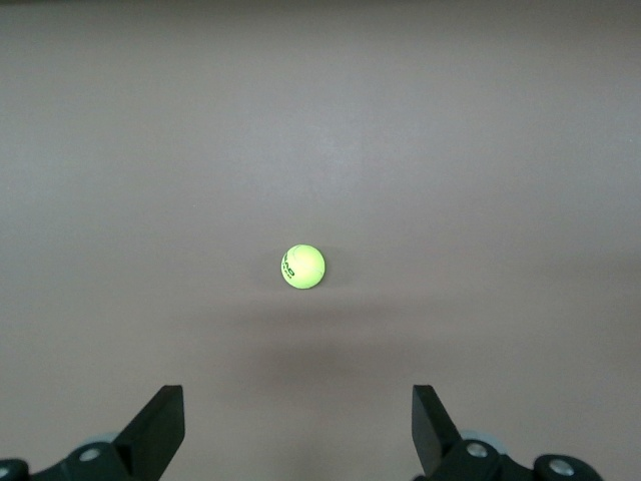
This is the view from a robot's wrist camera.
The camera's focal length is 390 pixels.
The yellow-green tennis ball at (303, 263) is located 40.5 cm from the end effector's fingertips.
